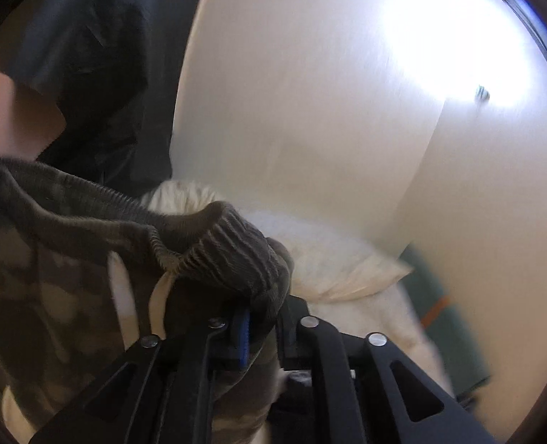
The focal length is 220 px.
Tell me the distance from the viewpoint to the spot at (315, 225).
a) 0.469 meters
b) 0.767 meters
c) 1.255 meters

c

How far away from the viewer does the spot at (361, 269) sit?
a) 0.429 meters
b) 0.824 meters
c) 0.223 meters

b

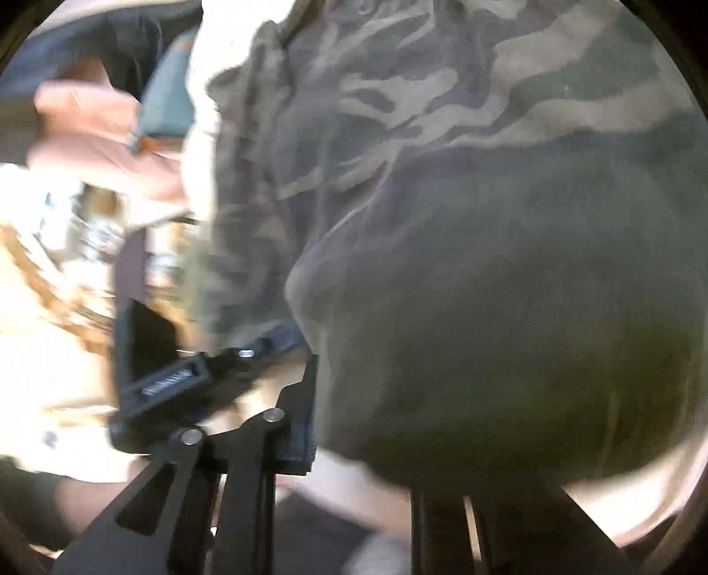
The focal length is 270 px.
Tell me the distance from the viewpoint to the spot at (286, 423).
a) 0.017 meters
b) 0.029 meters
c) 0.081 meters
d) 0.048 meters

c

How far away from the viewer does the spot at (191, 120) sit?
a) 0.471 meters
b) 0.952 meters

a

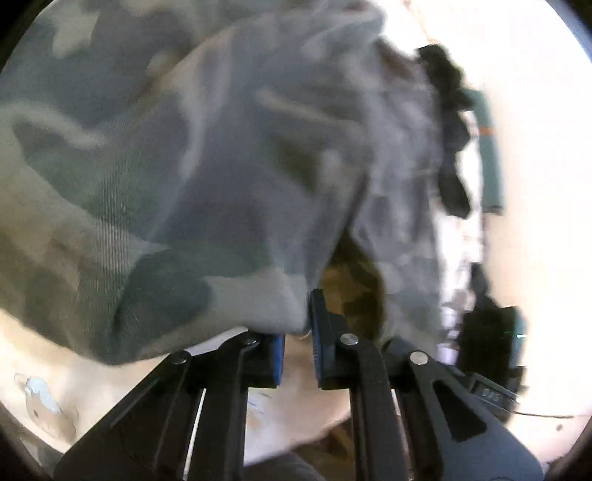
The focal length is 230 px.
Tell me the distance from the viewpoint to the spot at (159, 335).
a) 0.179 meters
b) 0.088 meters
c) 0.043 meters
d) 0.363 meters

b

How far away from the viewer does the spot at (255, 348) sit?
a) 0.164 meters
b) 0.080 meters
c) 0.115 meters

b

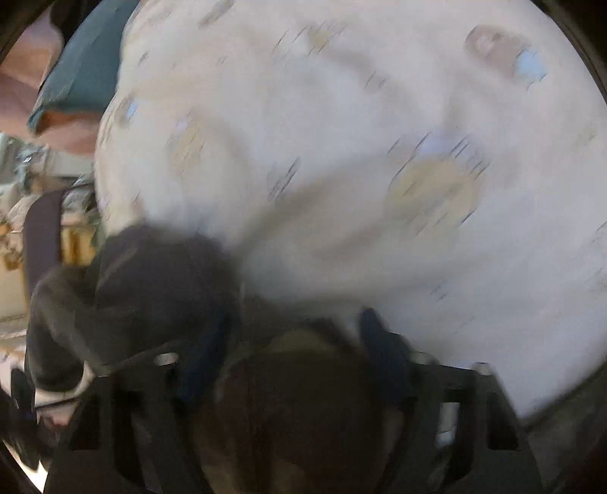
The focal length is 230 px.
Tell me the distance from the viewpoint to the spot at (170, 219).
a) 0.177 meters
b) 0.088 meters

a

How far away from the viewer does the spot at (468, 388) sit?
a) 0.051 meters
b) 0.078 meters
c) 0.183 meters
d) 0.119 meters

a

